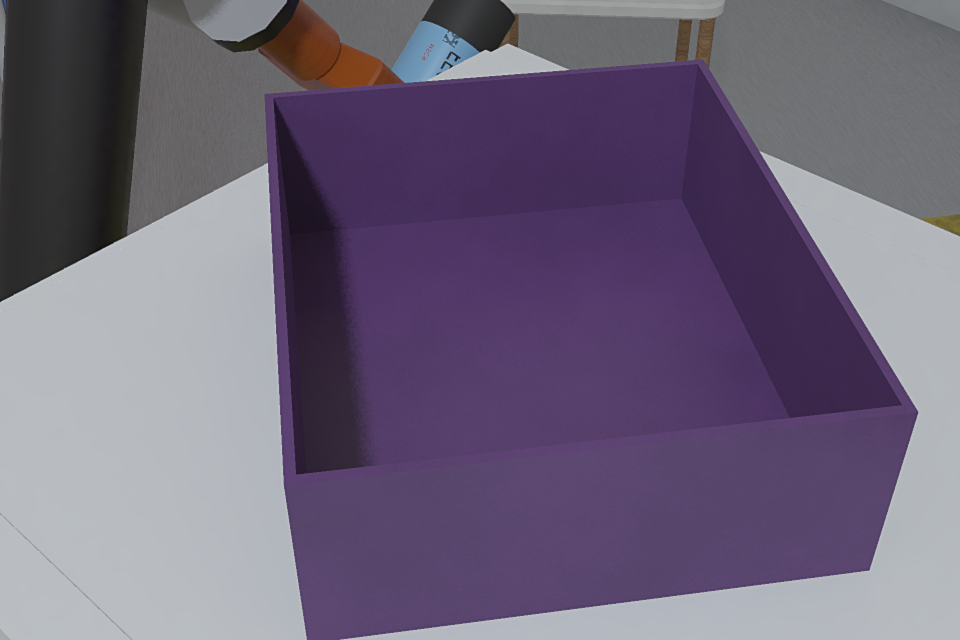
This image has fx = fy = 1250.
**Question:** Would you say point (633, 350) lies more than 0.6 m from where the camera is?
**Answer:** No.

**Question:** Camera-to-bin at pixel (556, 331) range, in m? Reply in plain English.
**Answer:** Close to 0.352 m.

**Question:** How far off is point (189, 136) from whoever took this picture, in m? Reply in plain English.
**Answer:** The depth is 2.821 m.

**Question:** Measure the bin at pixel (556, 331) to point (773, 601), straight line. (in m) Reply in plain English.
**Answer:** approx 0.102 m

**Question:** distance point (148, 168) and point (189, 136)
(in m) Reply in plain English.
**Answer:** It's about 0.147 m.

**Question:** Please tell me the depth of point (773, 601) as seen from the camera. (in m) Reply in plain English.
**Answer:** It's roughly 0.284 m from the lens.

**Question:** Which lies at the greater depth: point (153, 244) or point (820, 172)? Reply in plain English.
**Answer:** Farther: point (820, 172)

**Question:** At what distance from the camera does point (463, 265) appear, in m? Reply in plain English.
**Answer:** Approximately 0.375 m.

